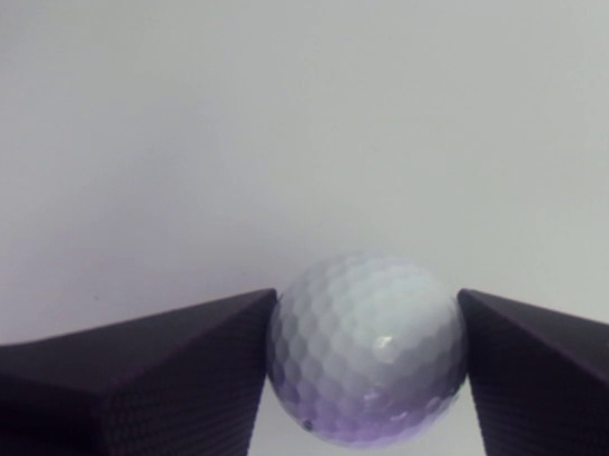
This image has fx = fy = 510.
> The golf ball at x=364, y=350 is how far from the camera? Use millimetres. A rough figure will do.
104 millimetres.
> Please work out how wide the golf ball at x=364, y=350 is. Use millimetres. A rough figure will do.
47 millimetres.
